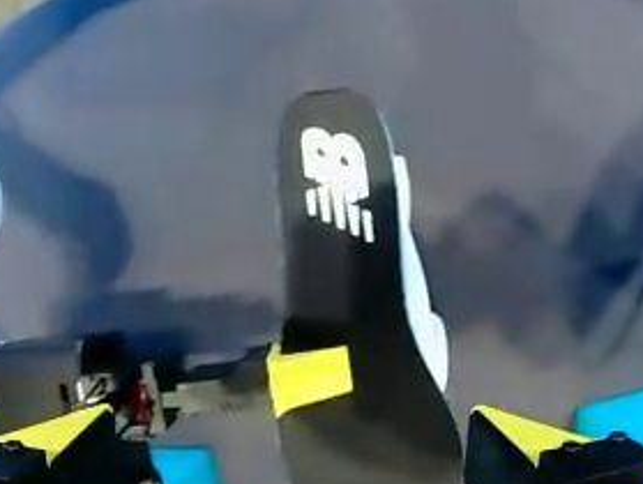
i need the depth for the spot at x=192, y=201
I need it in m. 0.530 m
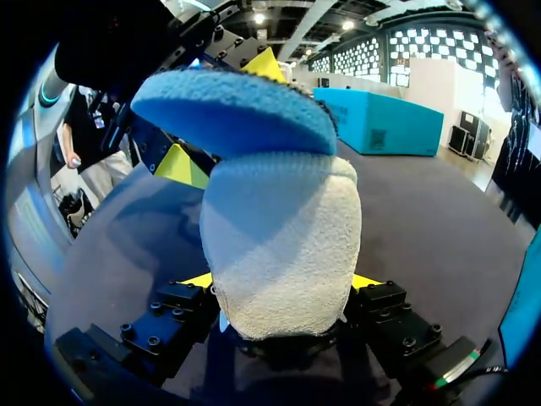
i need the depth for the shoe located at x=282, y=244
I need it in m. 0.060 m
